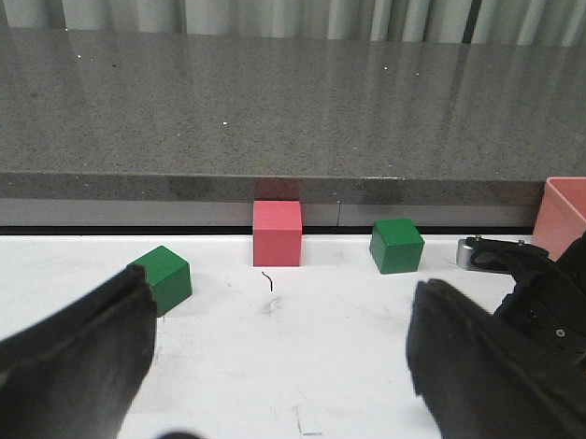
[request] How far away from the viewer does the pink cube at pixel [276, 233] sit?
(A) 87.2 centimetres (B) 54.5 centimetres
[reply] (B) 54.5 centimetres
[request] Tell me the distance from the viewpoint to the surface at [16, 327].
(A) 25.6 centimetres (B) 49.0 centimetres
[reply] (B) 49.0 centimetres
[request] which is deeper the surface at [79, 397] or the surface at [172, 338]
(A) the surface at [79, 397] (B) the surface at [172, 338]
[reply] (B) the surface at [172, 338]
[request] Which has the larger distance to the camera, the surface at [389, 21] or the surface at [349, 419]?
(A) the surface at [389, 21] (B) the surface at [349, 419]
[reply] (A) the surface at [389, 21]
[request] Which is nearer to us in this shot, the surface at [364, 98] or the surface at [182, 302]?
(A) the surface at [364, 98] (B) the surface at [182, 302]
[reply] (B) the surface at [182, 302]
[request] Could you work out the distance between the surface at [79, 397] and the pink cube at pixel [276, 233]?
(A) 46.5 centimetres (B) 27.4 centimetres (C) 78.9 centimetres
[reply] (A) 46.5 centimetres
